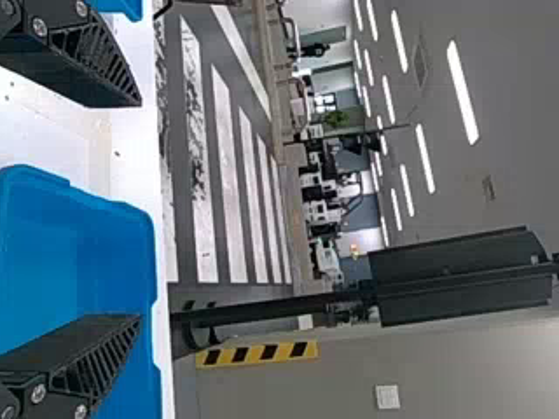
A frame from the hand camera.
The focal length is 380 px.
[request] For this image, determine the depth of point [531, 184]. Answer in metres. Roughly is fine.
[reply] 3.28 metres.
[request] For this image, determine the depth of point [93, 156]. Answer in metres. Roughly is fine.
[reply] 0.54 metres.
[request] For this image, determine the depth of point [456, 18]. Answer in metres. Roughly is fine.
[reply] 4.31 metres.
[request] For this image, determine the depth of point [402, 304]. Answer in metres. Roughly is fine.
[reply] 1.66 metres.
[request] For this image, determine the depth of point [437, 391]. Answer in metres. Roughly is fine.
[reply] 2.15 metres.
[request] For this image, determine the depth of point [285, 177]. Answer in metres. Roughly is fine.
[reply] 7.68 metres.
